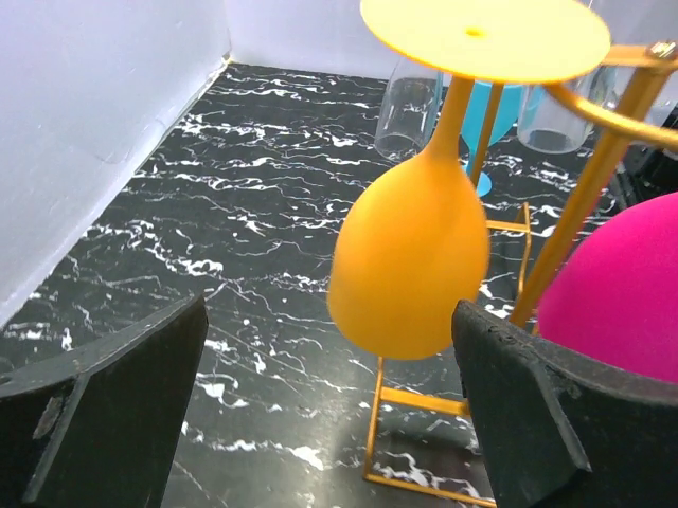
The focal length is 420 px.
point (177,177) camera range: 0.616 m
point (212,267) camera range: 0.501 m
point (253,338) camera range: 0.437 m
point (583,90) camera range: 0.333 m
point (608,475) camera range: 0.066 m
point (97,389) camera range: 0.082 m
